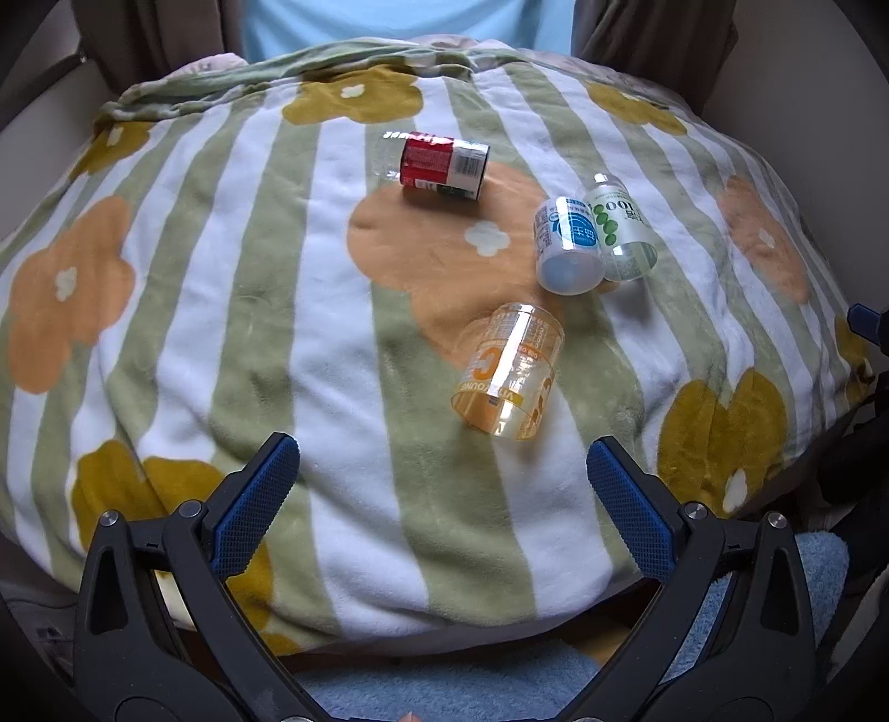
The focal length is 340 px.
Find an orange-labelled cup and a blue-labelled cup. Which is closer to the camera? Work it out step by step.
Orange-labelled cup: pixel (508, 372), depth ≈ 20.4 cm
Blue-labelled cup: pixel (567, 245), depth ≈ 25.6 cm
Compare the depths: 20.4 < 25.6
Closer to the camera: orange-labelled cup
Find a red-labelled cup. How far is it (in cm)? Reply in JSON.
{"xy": [441, 164], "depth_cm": 32.7}
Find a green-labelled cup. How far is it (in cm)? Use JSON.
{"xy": [620, 230], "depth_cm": 27.6}
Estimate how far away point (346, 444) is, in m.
0.221
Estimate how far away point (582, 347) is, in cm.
27.8
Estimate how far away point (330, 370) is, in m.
0.249
